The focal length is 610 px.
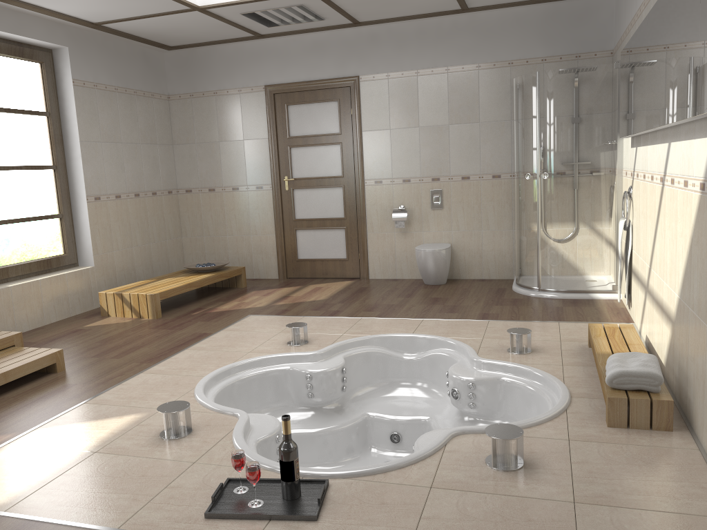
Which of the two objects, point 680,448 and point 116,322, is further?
point 116,322

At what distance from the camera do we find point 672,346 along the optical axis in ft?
9.95

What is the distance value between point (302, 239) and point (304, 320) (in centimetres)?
205

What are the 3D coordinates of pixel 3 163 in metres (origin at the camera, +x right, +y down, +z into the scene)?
(-2.91, -0.85, 5.09)

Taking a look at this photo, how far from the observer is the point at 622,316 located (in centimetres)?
453

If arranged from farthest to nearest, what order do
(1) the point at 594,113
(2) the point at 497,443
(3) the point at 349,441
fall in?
(1) the point at 594,113
(3) the point at 349,441
(2) the point at 497,443

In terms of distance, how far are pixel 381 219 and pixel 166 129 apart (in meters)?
2.69

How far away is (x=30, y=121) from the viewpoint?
5.36 m

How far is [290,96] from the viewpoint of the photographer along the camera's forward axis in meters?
6.59

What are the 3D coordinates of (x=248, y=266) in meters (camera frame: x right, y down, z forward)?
(-1.21, 0.02, 7.06)

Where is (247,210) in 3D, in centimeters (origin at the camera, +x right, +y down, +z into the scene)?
(-120, -61, 694)

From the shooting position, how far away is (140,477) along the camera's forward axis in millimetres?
2459

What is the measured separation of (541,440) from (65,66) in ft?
17.1

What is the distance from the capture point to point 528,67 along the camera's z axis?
5827 millimetres

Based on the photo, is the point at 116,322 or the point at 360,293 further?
the point at 360,293

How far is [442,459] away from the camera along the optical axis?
2474 mm

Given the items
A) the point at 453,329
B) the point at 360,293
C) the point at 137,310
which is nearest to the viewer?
the point at 453,329

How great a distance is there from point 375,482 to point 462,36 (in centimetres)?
484

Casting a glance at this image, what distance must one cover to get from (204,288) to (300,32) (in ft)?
9.37

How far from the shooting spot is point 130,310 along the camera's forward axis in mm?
5358

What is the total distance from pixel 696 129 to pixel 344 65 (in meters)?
4.37

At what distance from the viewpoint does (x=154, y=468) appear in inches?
99.8

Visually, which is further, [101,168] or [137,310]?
[101,168]
